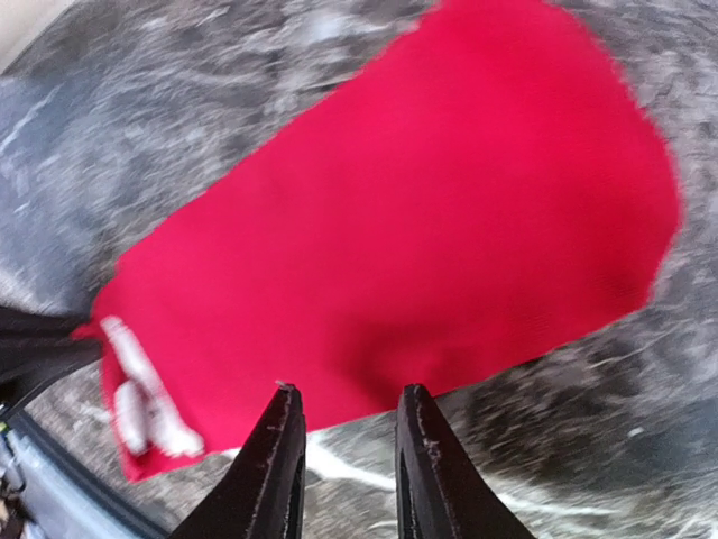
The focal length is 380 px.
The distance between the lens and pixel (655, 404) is 8 centimeters.
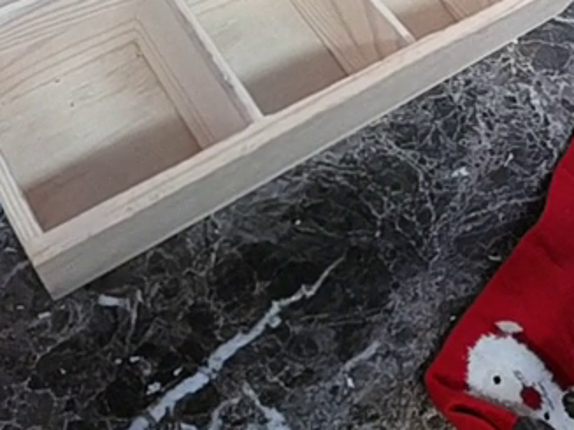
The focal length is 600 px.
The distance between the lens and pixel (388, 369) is 22 centimeters.
